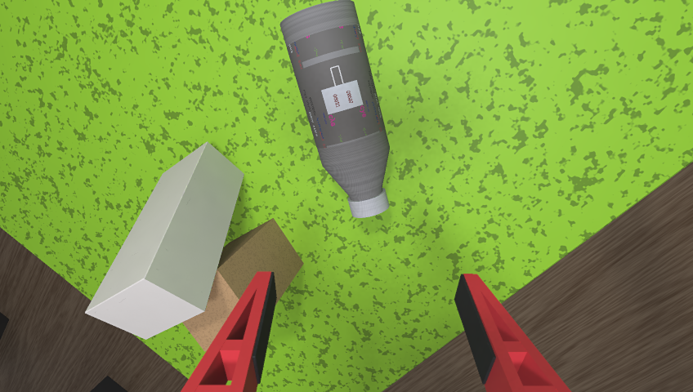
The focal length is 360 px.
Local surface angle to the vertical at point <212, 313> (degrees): 90
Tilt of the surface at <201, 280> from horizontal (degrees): 90
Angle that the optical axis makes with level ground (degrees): 67
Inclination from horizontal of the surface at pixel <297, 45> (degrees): 27
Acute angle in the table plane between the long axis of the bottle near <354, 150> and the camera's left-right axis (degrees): 74
